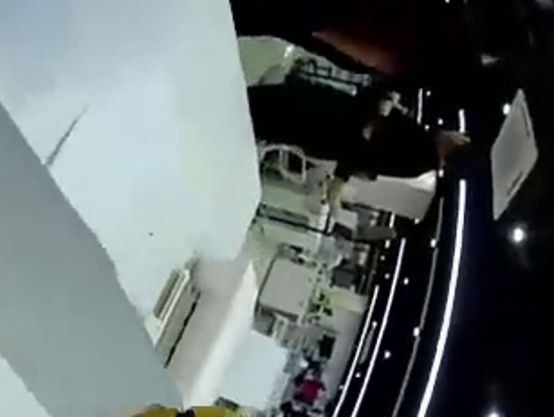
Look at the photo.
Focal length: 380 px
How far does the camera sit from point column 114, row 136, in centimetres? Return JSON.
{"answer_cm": 51.7}
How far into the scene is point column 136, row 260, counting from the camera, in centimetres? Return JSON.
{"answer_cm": 66.5}
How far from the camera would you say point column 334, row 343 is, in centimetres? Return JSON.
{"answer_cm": 630.7}
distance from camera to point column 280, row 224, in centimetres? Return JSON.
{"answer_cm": 400.4}
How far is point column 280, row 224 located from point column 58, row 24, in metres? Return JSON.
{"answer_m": 3.681}
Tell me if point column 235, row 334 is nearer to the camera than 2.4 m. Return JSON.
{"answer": true}
